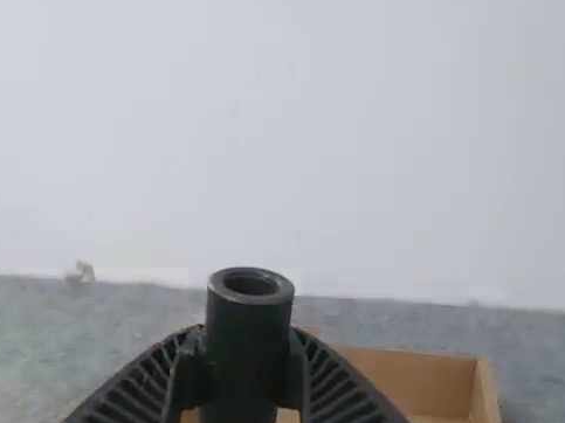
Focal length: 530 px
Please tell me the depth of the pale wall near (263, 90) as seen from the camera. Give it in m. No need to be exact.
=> Depth: 0.45m.
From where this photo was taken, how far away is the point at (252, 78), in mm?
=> It's roughly 450mm from the lens.
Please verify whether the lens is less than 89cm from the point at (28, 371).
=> Yes
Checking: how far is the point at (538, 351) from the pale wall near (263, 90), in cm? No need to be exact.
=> My estimate is 29cm.
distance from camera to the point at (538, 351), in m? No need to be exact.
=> The camera is 0.37m from the point at (538, 351).
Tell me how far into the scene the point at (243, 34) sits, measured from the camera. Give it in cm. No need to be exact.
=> Maybe 44cm.
